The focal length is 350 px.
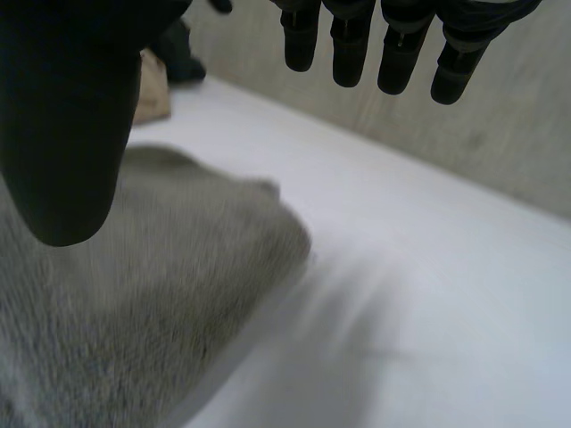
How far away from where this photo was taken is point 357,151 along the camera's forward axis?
0.627 m

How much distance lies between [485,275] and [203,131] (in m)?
0.403

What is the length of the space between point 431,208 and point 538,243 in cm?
14.8

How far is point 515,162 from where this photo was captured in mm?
593

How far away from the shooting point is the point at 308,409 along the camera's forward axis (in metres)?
0.191

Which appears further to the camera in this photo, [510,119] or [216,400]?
[510,119]

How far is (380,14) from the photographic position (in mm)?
632

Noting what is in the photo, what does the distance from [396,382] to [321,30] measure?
66.8cm

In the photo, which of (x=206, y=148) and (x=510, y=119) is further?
(x=510, y=119)

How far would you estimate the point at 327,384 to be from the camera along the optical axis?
8.14 inches

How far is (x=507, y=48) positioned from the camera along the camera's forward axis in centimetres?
55.1

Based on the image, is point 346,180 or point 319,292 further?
point 346,180

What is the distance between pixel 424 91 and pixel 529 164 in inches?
8.49

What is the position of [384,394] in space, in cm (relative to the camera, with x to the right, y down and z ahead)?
(6.1, 11.0, 20.9)

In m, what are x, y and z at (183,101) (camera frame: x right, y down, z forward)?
(-0.176, -0.195, 0.622)

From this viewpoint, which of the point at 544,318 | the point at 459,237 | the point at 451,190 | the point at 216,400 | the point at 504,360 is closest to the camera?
the point at 216,400

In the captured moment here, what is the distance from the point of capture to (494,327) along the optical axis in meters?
0.284

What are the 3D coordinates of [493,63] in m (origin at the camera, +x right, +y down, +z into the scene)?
(0.344, -0.240, 0.567)

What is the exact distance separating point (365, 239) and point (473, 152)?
1.289 feet

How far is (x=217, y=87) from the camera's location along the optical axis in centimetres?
78.9

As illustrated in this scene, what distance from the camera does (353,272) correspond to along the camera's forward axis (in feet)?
1.005

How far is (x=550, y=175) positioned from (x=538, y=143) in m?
0.057

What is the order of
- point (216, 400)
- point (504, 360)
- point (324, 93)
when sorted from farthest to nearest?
point (324, 93)
point (504, 360)
point (216, 400)
